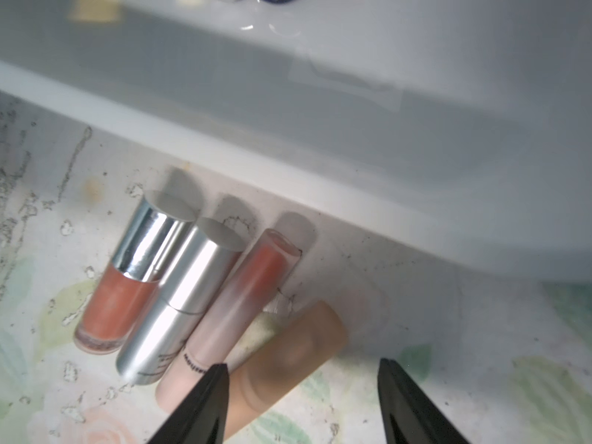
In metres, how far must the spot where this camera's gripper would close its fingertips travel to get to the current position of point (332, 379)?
0.034

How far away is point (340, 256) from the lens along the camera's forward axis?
0.370 ft

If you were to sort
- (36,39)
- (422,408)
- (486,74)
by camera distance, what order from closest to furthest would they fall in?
(422,408)
(486,74)
(36,39)

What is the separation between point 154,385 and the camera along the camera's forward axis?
0.135m

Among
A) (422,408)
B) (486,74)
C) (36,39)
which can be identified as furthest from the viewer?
(36,39)

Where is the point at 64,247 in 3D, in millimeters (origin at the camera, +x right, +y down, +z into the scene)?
(-128, 13, 139)

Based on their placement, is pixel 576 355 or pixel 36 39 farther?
pixel 36 39

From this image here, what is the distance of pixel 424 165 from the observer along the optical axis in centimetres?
10.4

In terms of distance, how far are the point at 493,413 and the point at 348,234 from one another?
0.316 feet

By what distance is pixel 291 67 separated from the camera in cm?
10.9

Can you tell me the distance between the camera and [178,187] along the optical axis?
0.124 meters

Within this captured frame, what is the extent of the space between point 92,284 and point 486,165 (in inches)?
7.84

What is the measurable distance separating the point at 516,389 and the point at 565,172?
0.281 feet

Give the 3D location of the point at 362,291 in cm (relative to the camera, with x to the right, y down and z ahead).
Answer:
(3.0, 2.9, 11.2)

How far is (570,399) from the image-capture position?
101mm

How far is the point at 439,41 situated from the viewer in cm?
9.9

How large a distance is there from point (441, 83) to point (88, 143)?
6.63 inches

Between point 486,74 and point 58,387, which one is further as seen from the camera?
point 58,387

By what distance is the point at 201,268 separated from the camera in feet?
0.335

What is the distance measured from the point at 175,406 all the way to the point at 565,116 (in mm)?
162

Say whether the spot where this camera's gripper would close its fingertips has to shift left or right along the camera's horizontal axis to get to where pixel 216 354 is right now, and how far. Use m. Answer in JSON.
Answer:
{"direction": "left", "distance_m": 0.036}

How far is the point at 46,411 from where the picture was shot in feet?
0.490

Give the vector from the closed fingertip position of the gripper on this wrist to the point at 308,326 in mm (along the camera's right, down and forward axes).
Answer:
(4, -13, 9)

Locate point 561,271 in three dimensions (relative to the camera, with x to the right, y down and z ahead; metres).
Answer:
(0.106, 0.018, 0.099)

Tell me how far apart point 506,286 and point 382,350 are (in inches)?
2.24

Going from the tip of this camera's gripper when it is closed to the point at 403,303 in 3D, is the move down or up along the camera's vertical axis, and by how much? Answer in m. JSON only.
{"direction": "up", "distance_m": 0.020}
